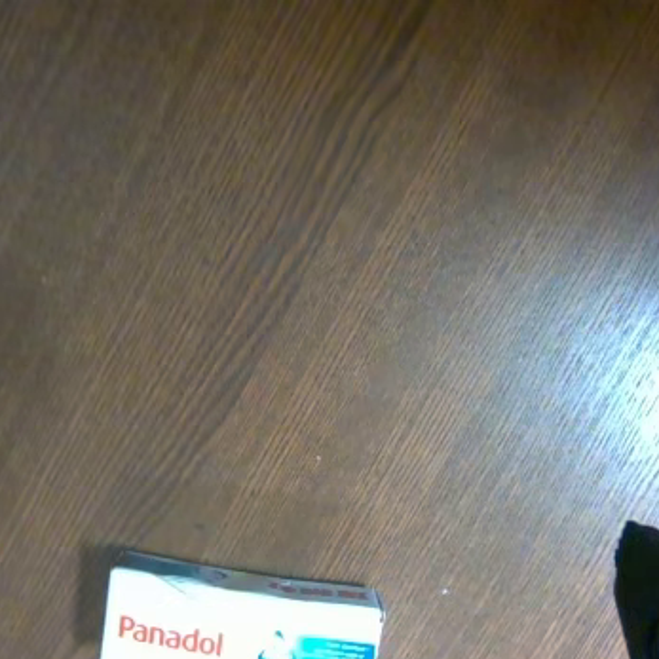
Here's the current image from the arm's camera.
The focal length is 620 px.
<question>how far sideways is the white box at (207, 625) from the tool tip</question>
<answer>Left: 2.9 centimeters</answer>
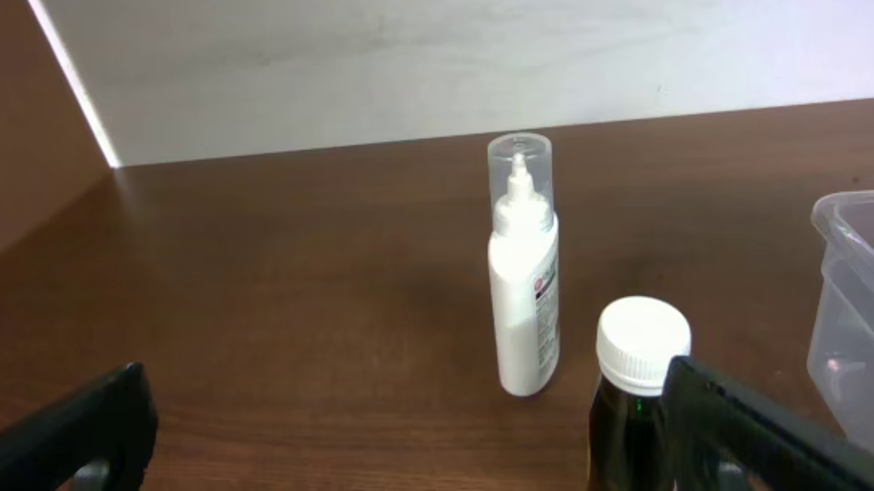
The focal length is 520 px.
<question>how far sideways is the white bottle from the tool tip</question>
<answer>Right: 5.3 centimeters</answer>
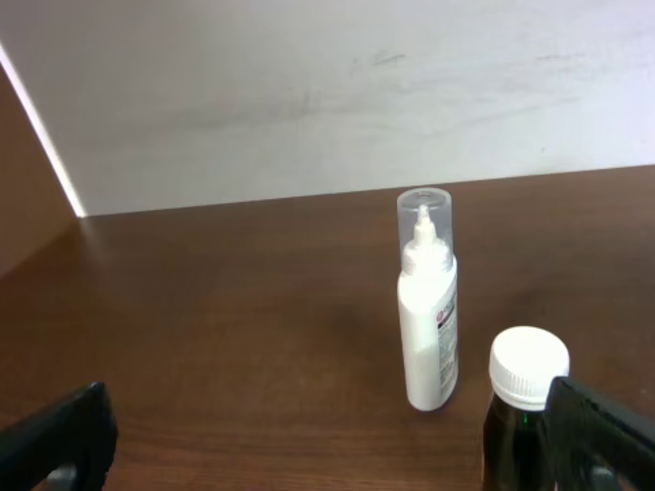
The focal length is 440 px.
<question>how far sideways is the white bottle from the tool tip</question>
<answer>Right: 5.3 centimeters</answer>
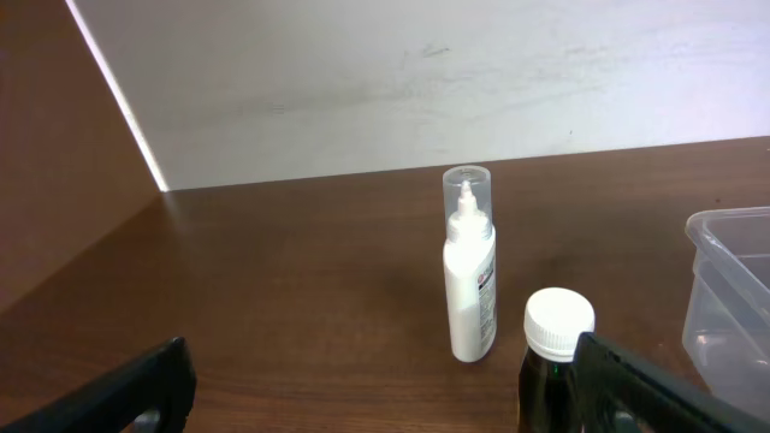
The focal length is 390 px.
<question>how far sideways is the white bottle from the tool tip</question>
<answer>Right: 5.3 centimeters</answer>
